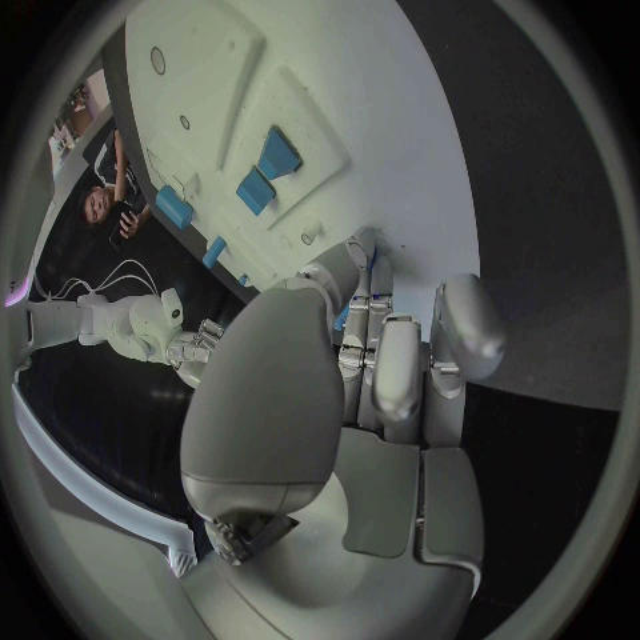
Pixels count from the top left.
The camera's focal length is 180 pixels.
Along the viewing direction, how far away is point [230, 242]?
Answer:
about 9.2 in
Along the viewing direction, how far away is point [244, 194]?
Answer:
about 4.4 in
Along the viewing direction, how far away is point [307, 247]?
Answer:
about 7.1 in
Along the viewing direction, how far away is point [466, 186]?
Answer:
about 2.5 in
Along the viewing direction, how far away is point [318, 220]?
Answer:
about 5.6 in
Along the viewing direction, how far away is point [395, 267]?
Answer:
about 5.4 in
